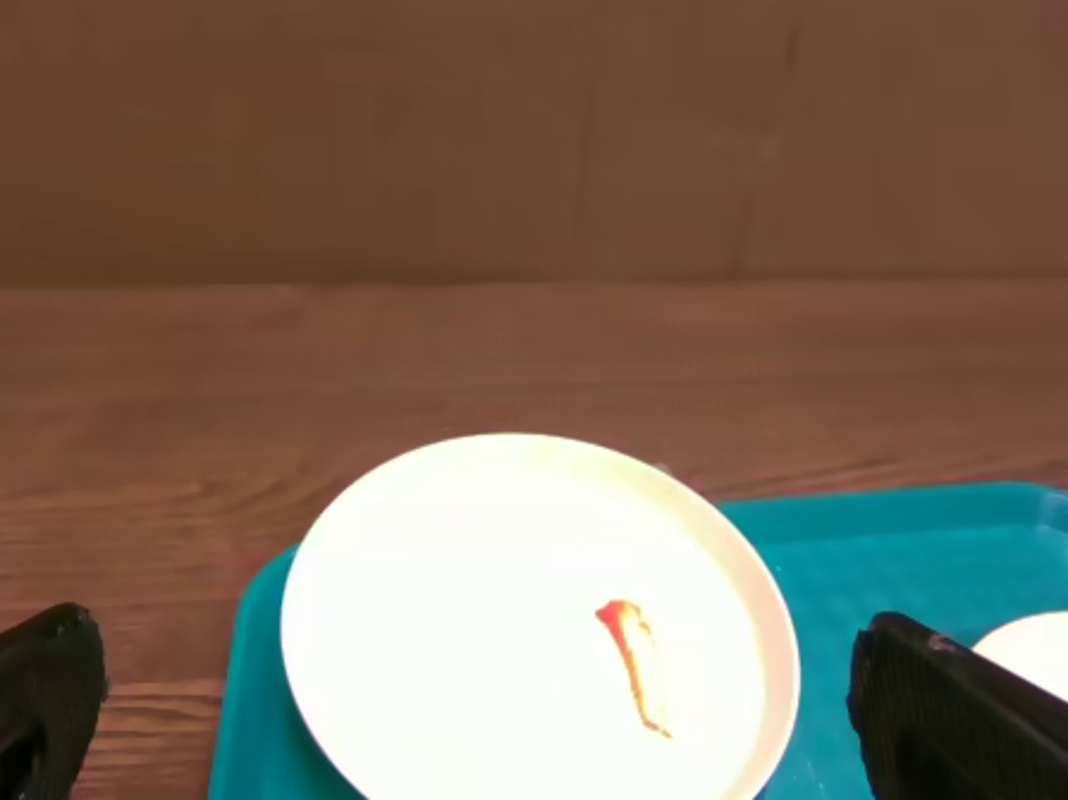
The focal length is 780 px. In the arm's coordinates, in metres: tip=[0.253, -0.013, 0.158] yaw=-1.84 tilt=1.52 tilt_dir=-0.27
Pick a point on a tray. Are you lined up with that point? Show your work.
Tray: pixel (987, 552)
Going straight down, the gripper lands: below the picture
Error right in the picture ≈ 0.248 m
Error up in the picture ≈ 0.209 m
Picture right, in the arm's axes = (cos(yaw), sin(yaw)) = (cos(-1.84), sin(-1.84)) = (-0.266, -0.964)
Picture up, in the arm's axes = (-sin(yaw), cos(yaw)) = (0.964, -0.266)
Move = error right * picture right + error up * picture up = 0.248 * (-0.266, -0.964) + 0.209 * (0.964, -0.266) = (0.136, -0.295) m
New position = tip + move = (0.253, -0.013) + (0.136, -0.295) = (0.389, -0.308) m
Length of the move = sqrt(0.136^2 + (-0.295)^2) = 0.325 m
Lined up (within 0.02 m)? 0.325 >= 0.02, so no
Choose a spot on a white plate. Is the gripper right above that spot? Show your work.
White plate: pixel (467, 552)
Going straight down, the gripper lands: below the picture
Error right in the picture ≈ 0.003 m
Error up in the picture ≈ 0.182 m
Picture right, in the arm's axes = (cos(yaw), sin(yaw)) = (cos(-1.84), sin(-1.84)) = (-0.266, -0.964)
Picture up, in the arm's axes = (-sin(yaw), cos(yaw)) = (0.964, -0.266)
Move = error right * picture right + error up * picture up = 0.003 * (-0.266, -0.964) + 0.182 * (0.964, -0.266) = (0.175, -0.051) m
New position = tip + move = (0.253, -0.013) + (0.175, -0.051) = (0.428, -0.064) m
Length of the move = sqrt(0.175^2 + (-0.051)^2) = 0.182 m
Lined up (within 0.02 m)? 0.182 >= 0.02, so no
